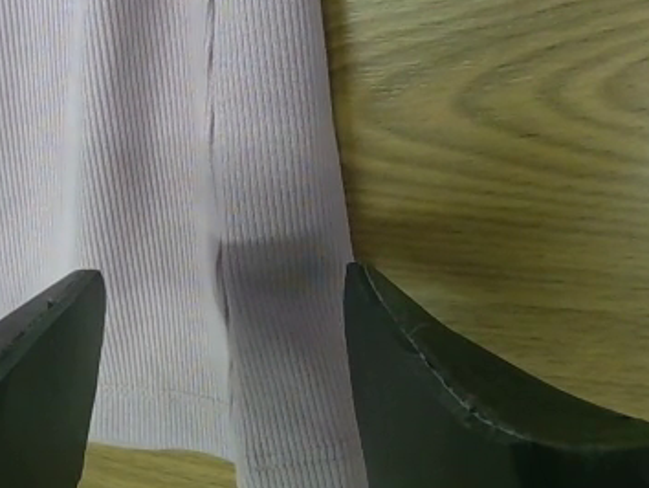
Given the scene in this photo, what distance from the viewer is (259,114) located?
15.1 cm

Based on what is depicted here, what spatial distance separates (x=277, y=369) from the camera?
0.538 ft

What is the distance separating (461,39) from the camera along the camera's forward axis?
14.1 centimetres

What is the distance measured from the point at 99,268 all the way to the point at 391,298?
97 millimetres

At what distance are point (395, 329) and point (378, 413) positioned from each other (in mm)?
17

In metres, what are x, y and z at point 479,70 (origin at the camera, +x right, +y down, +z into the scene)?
(0.030, -0.034, 0.141)

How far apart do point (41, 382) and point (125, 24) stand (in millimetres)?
96

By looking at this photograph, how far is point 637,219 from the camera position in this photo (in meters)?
0.142

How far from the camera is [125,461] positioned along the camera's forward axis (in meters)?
0.223

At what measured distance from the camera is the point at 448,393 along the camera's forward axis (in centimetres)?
8.6

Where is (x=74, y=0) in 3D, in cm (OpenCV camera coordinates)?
(-6.1, -5.9, 16.8)

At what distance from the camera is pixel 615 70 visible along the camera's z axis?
0.438 feet

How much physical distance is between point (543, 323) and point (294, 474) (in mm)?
64

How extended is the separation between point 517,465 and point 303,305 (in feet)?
0.346

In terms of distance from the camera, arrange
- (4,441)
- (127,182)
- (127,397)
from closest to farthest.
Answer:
(4,441)
(127,182)
(127,397)

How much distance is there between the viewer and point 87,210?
18.5cm

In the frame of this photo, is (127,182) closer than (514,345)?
No

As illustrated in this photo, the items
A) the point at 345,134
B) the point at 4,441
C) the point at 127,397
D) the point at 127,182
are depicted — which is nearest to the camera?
the point at 4,441

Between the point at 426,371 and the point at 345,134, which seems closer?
the point at 426,371

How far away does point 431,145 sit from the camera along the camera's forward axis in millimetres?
151

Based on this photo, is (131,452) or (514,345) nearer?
(514,345)

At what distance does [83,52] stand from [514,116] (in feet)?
0.326

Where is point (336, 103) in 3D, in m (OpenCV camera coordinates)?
(0.002, -0.030, 0.155)
